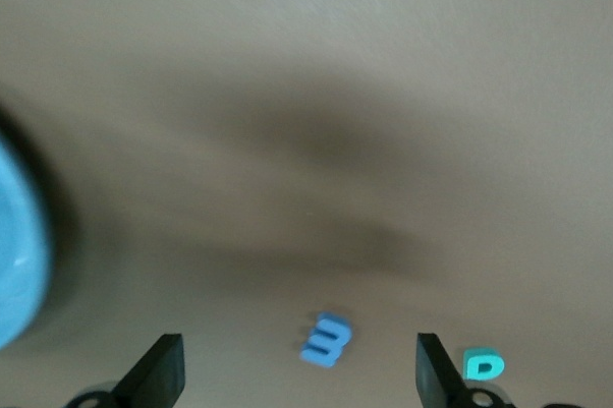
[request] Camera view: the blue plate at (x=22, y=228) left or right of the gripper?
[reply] left
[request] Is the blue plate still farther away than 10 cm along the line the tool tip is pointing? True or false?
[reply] false
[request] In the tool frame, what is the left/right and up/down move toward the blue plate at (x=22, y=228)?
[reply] 15.8 cm left, then 3.8 cm up
